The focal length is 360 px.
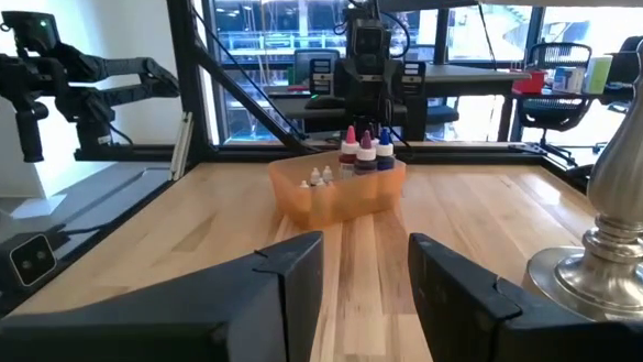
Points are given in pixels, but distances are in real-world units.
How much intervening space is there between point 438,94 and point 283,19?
8.517ft

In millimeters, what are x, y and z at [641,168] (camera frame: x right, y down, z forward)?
(243, -9, 256)

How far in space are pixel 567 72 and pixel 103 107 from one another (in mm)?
2506

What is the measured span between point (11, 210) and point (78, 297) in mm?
2875

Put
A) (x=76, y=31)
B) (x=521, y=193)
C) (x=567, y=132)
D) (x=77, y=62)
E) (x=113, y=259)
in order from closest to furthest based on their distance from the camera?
(x=113, y=259) < (x=521, y=193) < (x=77, y=62) < (x=76, y=31) < (x=567, y=132)

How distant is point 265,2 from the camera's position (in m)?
3.220

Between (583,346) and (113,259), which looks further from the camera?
(113,259)

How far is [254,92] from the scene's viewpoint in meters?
0.762

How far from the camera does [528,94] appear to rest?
7.587ft

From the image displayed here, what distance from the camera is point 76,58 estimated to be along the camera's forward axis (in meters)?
0.701

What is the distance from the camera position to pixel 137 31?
301.3 centimetres

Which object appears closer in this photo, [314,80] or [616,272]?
[616,272]

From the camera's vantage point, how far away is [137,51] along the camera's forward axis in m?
3.117

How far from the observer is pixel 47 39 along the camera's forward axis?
0.679 m

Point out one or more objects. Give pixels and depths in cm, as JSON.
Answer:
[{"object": "orange bin", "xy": [335, 203], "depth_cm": 49.5}]

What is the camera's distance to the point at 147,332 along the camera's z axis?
0.036 m

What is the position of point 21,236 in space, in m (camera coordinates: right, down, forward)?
(-0.308, 0.057, 0.376)

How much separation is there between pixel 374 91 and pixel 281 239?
27.5 centimetres
